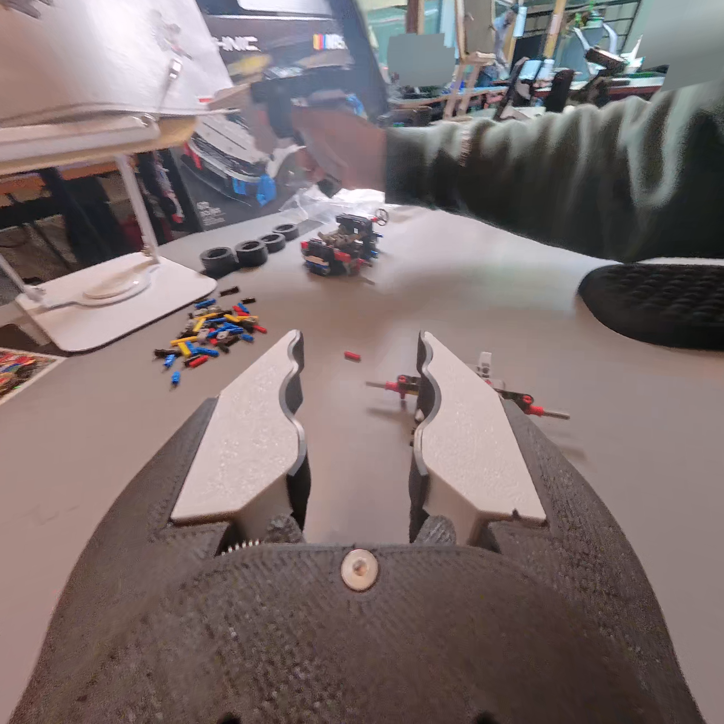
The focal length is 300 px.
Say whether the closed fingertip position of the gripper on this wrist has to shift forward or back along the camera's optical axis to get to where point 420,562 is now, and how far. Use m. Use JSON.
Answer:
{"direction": "back", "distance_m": 0.102}

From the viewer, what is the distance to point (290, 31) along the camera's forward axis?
477 mm

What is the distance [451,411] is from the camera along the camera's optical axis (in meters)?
0.088

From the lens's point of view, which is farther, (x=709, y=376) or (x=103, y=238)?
(x=103, y=238)

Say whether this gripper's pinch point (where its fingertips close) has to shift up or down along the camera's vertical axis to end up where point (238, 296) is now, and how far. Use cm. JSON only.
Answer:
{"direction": "up", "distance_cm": 6.4}

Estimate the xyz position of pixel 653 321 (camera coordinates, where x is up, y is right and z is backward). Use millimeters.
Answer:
(34, 250, -260)

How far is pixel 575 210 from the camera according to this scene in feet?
0.985

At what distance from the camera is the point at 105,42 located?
0.930 feet

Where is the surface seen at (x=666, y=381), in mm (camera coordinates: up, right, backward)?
(-15, 232, -231)

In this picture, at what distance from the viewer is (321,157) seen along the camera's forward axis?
1.129 ft

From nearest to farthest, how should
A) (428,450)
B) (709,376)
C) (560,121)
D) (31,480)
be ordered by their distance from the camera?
(428,450), (31,480), (709,376), (560,121)

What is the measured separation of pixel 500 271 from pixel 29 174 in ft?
4.879

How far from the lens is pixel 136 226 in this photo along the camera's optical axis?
185.4 centimetres

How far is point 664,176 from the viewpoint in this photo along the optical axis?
0.849 ft

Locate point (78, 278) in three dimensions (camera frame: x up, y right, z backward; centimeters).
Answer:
(11.4, -38.6, -41.4)

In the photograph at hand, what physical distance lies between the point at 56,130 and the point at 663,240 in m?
0.550

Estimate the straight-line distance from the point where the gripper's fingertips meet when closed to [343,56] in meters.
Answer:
0.648

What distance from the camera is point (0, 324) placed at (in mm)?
347

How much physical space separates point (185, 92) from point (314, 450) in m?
0.421

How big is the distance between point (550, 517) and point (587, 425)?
18.7 cm

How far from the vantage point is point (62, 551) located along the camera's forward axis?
167 mm

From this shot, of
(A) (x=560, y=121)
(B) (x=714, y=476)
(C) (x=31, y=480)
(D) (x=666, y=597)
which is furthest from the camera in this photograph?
(A) (x=560, y=121)

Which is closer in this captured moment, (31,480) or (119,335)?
(31,480)

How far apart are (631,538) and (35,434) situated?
39.2cm

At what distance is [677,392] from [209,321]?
409 millimetres

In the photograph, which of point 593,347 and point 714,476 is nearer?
point 714,476

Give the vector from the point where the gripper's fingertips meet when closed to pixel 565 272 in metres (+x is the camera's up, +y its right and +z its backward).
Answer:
(0.093, 0.245, -0.212)
